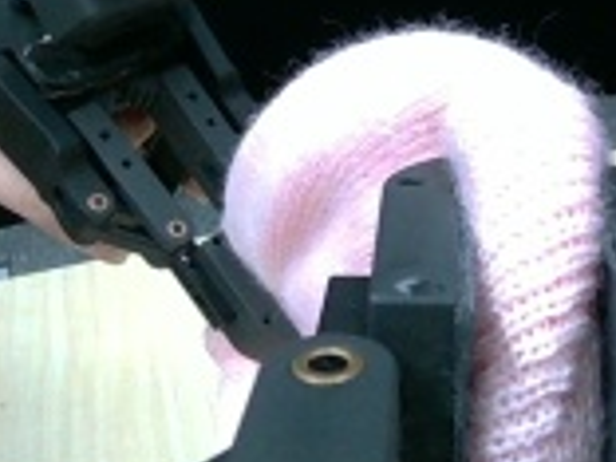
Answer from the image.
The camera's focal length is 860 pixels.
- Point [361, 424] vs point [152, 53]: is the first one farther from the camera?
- No
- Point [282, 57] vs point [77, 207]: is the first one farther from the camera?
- Yes
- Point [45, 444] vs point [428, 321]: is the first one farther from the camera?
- Yes
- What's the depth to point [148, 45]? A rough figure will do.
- About 26 cm
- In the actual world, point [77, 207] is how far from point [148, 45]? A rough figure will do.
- About 5 cm
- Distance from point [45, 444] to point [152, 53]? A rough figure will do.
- About 30 cm
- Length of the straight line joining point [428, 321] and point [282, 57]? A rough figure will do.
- About 125 cm
